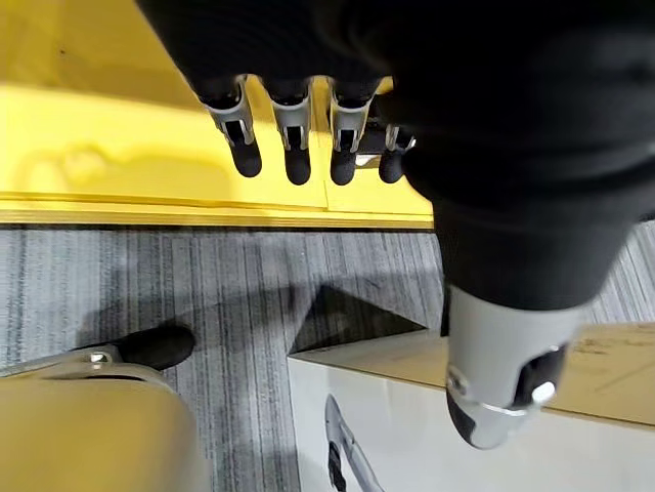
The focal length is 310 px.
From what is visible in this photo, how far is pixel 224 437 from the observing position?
509 mm

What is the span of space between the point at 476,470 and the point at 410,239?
586 mm

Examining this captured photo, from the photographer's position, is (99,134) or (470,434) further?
(99,134)

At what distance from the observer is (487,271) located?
0.063 meters

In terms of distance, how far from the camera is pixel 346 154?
148mm

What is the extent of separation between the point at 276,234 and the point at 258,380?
28.0cm

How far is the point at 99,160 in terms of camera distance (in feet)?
1.144

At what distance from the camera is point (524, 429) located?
0.185m

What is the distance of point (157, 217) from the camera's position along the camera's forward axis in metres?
0.395

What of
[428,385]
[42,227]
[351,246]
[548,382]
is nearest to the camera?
[548,382]

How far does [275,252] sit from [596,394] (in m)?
0.528

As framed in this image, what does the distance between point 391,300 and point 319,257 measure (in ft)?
0.629

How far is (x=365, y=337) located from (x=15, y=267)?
1.966ft

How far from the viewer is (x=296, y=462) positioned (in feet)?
1.794

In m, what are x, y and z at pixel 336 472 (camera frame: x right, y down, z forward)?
(-0.001, 0.282, 0.402)

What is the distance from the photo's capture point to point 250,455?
0.519m

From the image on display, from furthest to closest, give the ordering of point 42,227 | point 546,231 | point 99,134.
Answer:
point 42,227 → point 99,134 → point 546,231

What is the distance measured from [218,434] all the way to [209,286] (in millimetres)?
245

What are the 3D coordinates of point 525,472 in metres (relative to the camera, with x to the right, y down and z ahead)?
(0.113, 0.130, 0.186)

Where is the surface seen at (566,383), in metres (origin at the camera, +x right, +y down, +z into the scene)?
(0.150, 0.084, 0.203)

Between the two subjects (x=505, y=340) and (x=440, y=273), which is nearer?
(x=505, y=340)

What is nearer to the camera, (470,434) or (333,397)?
(470,434)

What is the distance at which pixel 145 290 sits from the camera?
20.54 inches
